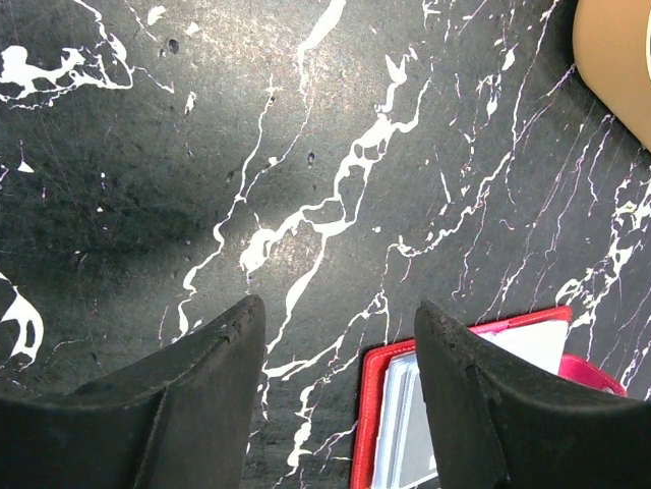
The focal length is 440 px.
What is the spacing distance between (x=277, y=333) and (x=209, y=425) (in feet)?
0.397

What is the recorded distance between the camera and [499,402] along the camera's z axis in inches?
2.52

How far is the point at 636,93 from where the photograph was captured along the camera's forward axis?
0.201 metres

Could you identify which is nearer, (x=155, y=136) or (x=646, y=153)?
(x=155, y=136)

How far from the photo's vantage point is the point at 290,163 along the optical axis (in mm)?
180

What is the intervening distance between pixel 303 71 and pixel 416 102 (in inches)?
2.13

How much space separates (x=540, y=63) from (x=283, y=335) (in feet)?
0.600

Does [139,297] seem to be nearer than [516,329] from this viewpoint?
Yes

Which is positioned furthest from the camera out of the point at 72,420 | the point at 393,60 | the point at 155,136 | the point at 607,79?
the point at 607,79

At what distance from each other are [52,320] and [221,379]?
10.7cm

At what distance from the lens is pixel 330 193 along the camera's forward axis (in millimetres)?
192

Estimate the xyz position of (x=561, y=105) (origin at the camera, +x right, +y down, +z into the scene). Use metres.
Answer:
(0.126, -0.074, 0.227)

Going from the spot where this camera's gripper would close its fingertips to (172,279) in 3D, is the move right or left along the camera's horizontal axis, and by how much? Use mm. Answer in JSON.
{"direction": "left", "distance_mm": 65}

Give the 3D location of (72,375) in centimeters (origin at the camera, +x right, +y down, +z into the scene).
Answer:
(-9.9, 5.1, 17.5)

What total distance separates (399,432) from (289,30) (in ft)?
0.682

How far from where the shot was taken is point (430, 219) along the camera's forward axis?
219 mm

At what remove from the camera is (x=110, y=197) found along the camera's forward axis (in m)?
0.159

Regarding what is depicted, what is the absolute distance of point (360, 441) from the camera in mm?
249

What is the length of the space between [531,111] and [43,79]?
0.690ft

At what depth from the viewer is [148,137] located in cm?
15.7

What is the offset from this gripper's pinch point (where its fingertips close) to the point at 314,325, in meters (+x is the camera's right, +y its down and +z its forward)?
(-0.009, 0.020, 0.064)

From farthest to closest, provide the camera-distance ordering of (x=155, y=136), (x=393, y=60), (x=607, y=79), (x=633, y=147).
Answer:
(x=633, y=147) > (x=607, y=79) > (x=393, y=60) > (x=155, y=136)

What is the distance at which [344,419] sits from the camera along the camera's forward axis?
0.244m

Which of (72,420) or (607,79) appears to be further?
(607,79)

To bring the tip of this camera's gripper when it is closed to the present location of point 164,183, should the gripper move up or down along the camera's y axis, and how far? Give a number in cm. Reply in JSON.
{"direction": "up", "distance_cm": 4.1}

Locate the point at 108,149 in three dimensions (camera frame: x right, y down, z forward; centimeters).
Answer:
(-7.4, -3.2, 15.3)

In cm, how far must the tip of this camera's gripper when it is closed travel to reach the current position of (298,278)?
5.4
